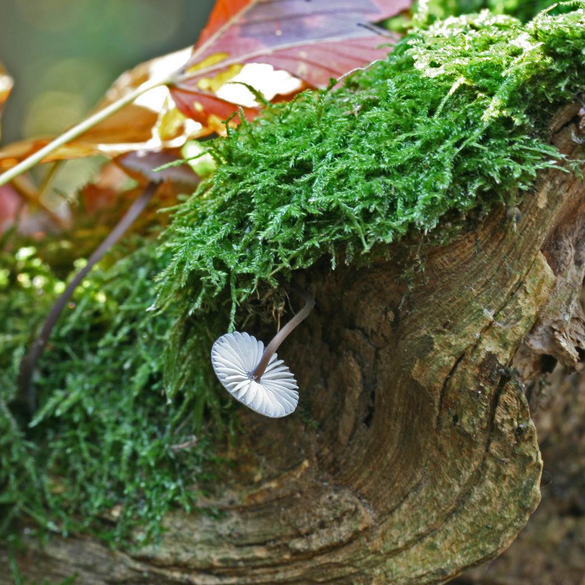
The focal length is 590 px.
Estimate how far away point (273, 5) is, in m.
0.135
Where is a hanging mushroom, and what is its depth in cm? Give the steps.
Position in the image: (259, 368)
Opposite edges: (248, 407), (292, 284)
Span in the image = √((292 - 248)² + (407 - 284)²) = 131 px
True span ≈ 2.1 cm
Depth = focal length × true span / span in the image = 590 × 2.1 / 131 = 9.5 cm
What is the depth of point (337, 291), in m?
0.107
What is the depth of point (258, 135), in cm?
10.6
